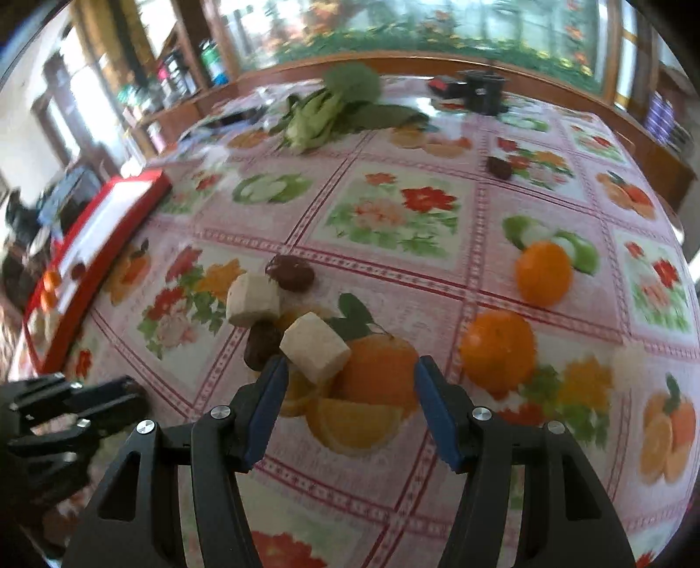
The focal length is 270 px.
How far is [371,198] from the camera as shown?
196mm

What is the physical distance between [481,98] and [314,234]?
0.31 m

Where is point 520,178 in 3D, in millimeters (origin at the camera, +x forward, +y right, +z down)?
(192, 157, -103)

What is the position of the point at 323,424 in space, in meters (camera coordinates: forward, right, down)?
(0.117, -0.011, 0.064)

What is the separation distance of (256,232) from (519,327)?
18.3 centimetres

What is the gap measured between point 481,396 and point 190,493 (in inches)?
6.49

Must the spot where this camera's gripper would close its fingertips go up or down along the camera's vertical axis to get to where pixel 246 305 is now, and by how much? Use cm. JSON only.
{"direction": "up", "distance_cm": 2.9}

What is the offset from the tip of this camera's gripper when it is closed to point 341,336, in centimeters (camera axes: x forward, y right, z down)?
(1.1, -0.4, -1.3)

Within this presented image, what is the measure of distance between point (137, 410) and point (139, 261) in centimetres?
16.6

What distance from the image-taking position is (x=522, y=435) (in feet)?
0.21

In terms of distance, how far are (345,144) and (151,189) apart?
235mm

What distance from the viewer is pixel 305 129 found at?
0.758ft

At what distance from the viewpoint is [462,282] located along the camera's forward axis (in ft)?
0.48

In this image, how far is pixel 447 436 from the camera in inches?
2.84

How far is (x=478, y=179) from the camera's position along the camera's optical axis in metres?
0.20

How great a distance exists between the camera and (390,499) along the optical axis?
0.304 ft

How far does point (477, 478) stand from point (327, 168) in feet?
0.80

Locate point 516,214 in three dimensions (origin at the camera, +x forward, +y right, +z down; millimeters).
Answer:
(169, 128, -58)

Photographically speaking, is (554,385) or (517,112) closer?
(554,385)

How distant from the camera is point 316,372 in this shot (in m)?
0.11

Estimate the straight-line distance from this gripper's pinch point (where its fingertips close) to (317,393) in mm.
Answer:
21

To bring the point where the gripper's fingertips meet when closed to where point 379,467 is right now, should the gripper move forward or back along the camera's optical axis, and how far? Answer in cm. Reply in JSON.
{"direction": "back", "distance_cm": 2.7}

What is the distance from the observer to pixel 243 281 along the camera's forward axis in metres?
0.14

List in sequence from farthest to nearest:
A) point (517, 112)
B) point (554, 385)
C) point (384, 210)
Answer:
1. point (517, 112)
2. point (384, 210)
3. point (554, 385)

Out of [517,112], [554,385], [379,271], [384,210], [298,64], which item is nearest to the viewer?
[554,385]

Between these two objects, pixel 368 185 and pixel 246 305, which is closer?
pixel 246 305

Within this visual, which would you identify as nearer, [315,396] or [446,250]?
[315,396]
